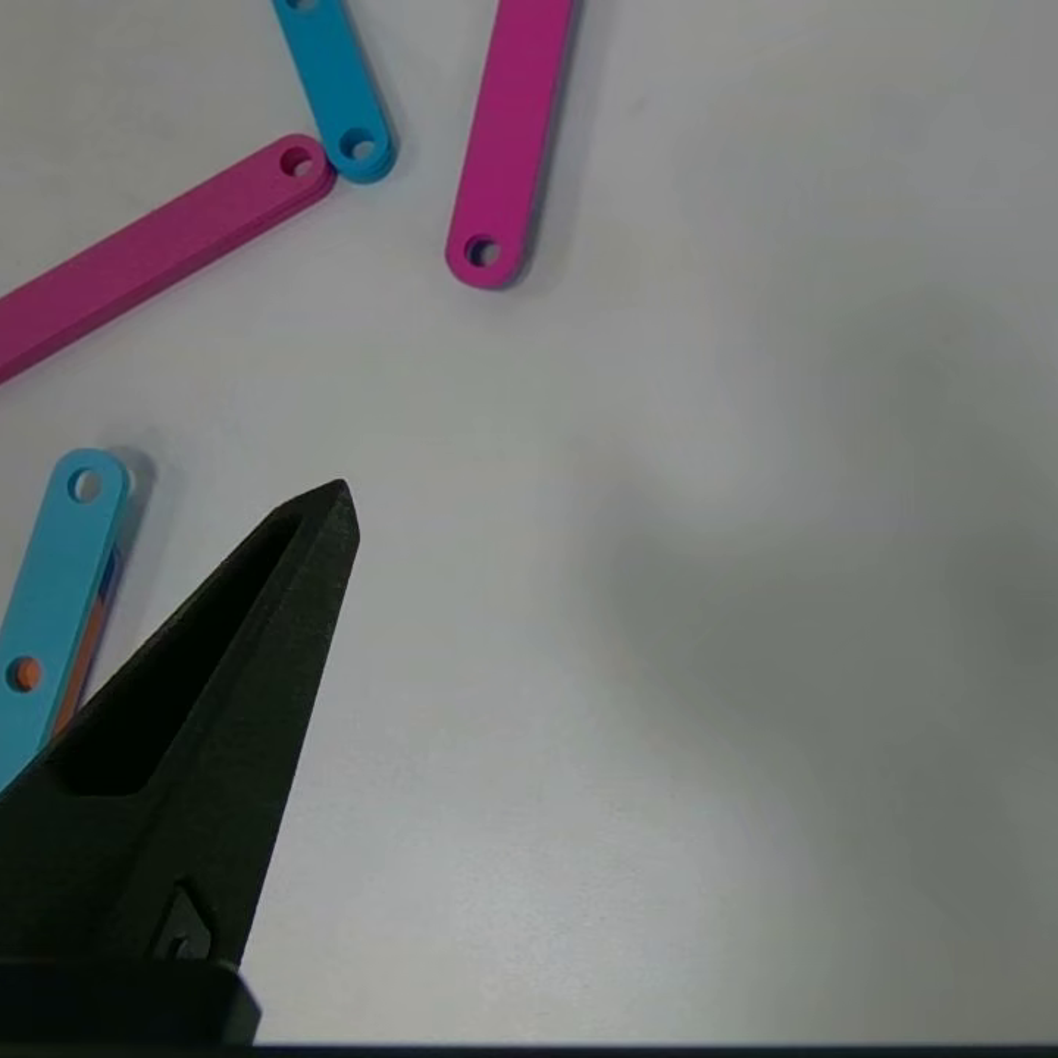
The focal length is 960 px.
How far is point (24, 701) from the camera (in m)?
0.24
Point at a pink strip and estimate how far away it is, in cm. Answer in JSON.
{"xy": [228, 210], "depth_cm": 26.1}
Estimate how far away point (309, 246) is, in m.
0.27
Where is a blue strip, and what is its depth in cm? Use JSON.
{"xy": [72, 538], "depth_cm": 24.5}
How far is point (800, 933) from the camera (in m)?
0.23
